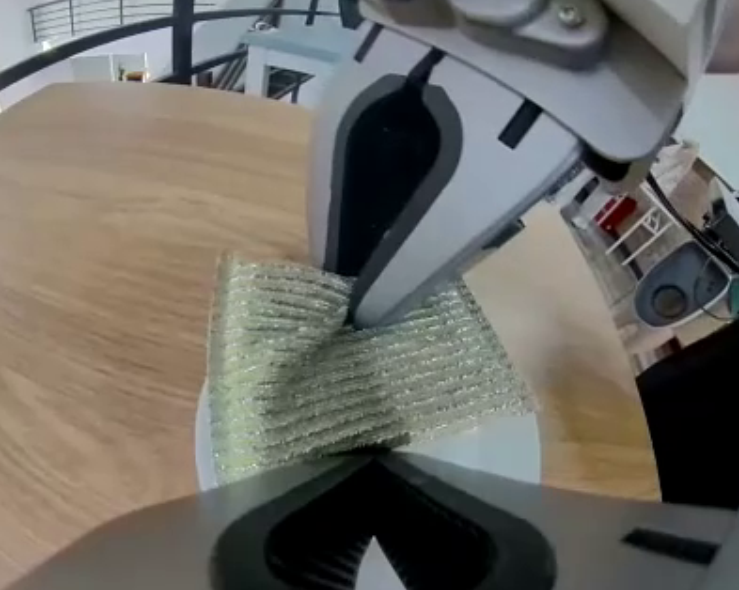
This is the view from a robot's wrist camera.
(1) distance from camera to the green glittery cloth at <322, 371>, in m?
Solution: About 0.101 metres
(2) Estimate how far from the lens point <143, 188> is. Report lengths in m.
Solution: About 0.163 metres
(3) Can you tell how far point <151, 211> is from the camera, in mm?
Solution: About 153 millimetres
